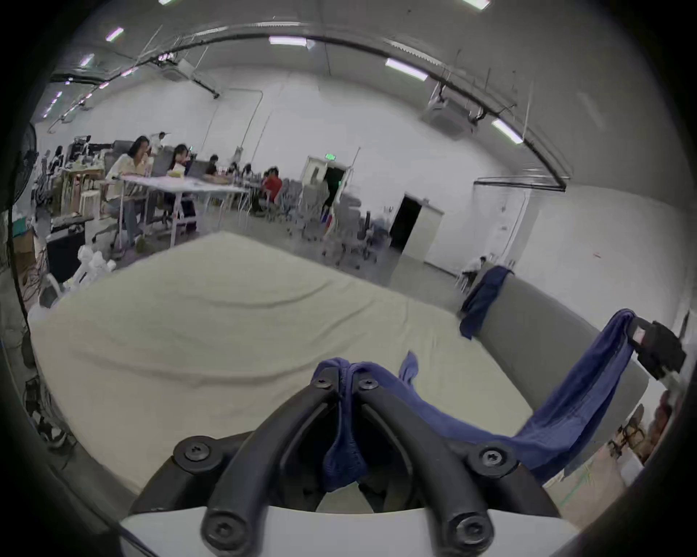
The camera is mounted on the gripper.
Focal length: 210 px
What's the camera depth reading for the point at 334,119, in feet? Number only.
18.8
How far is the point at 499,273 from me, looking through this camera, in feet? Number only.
3.9
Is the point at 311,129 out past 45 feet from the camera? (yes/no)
no
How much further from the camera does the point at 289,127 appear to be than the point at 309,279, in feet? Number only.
15.2
